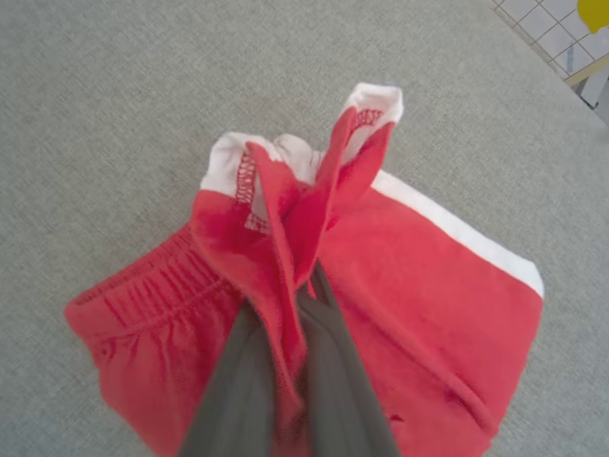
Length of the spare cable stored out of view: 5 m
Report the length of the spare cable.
5 m

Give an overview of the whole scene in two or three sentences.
A red piece of clothing with white edging and a gathered waistband lies on a plain grey surface. Dark gripper fingers reach in from the bottom and hold a pinched fold of the fabric. In the top right corner, a white area with a grid of lines and part of a yellow object are visible.

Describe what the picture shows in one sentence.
A gripper is pinching a red garment with white trim that lies on a grey surface.

How far away does pixel [585, 314] sit from the point where this was shot? I need it in cm.
21.2 cm.

Is the separation between the gathered waistband at [144, 298] and the camera under 20 cm?
Yes.

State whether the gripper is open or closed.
The gripper is closed on a fold of the red fabric.

